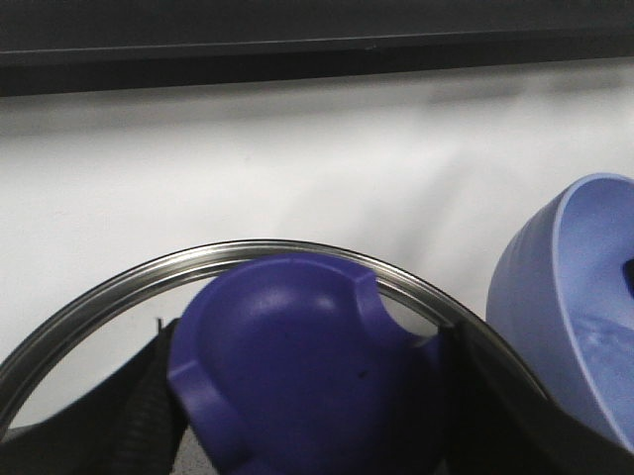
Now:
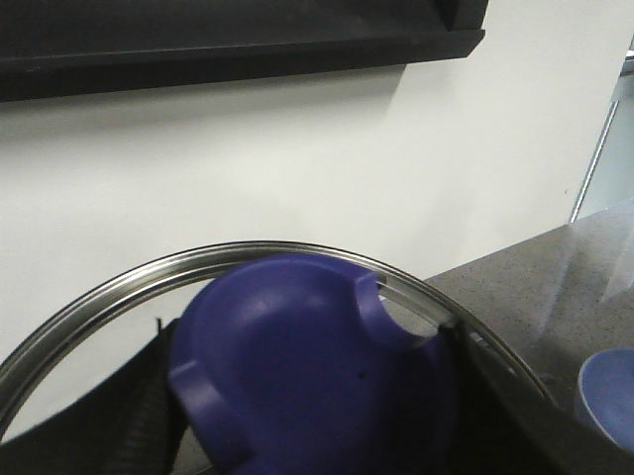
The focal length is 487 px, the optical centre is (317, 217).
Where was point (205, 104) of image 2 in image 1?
[464, 88]
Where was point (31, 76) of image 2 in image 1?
[363, 55]
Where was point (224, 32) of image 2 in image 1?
[524, 15]
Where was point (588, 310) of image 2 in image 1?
out of view
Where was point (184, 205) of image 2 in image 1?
[425, 185]
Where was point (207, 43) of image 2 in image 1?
[509, 26]
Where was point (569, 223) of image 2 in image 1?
out of view
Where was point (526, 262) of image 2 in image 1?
out of view
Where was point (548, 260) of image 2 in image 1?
out of view
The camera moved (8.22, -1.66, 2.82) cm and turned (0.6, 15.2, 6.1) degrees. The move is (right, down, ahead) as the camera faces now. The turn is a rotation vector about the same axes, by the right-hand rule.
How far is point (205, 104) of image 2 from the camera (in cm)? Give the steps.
Same point in image 1: (464, 88)
Lens distortion: small
With the camera's turn undone = (464, 88) rotated by (-0.6, -15.2, -6.1) degrees = (317, 91)
Parallax in x = 317 − 205 = 112 px
Pixels from centre = 317 − 317 = 0 px
Depth = (focal length × move right − pixels from centre × move ahead) ÷ parallax = (487 × 8.22 − 0 × 2.82) ÷ 112 = (4003.14 − 0) ÷ 112 = 4003.14 ÷ 112 = 35.7 cm
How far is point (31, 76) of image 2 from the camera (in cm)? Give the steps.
Same point in image 1: (363, 55)
Lens distortion: small
With the camera's turn undone = (363, 55) rotated by (-0.6, -15.2, -6.1) degrees = (216, 61)
Parallax in x = 216 − 31 = 185 px
Pixels from centre = 216 − 317 = -101 px
Depth = (focal length × move right − pixels from centre × move ahead) ÷ parallax = (487 × 8.22 − (-101) × 2.82) ÷ 185 = (4003.14 − (-284.82)) ÷ 185 = 4287.96 ÷ 185 = 23.2 cm
